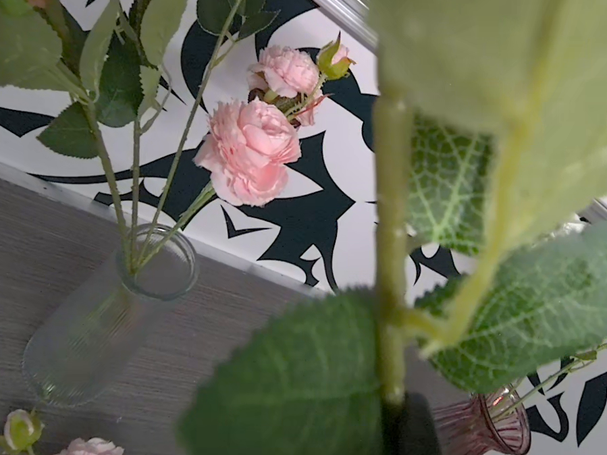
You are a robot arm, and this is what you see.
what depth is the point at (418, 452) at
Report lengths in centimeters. approx. 7.7 centimeters
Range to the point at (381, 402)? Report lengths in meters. approx. 0.086 meters
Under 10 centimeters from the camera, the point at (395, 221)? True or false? true
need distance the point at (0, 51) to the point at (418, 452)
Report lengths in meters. approx. 0.223 meters
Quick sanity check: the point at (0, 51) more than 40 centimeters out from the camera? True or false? false
